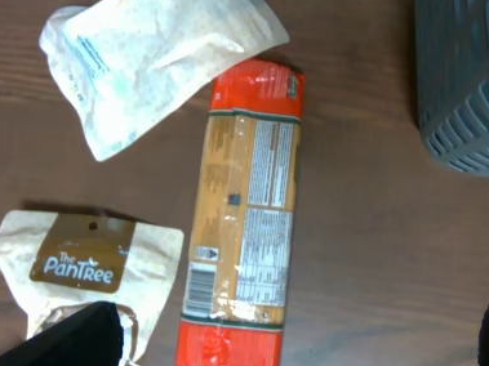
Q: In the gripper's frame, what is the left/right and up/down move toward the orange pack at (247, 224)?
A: Left by 3.5 cm, down by 12.1 cm
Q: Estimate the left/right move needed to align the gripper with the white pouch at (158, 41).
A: Left by 11.8 cm
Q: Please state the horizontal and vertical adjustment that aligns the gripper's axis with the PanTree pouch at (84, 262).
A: Left by 17.1 cm, down by 14.5 cm
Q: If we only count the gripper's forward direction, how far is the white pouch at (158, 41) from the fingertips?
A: 32.2 cm
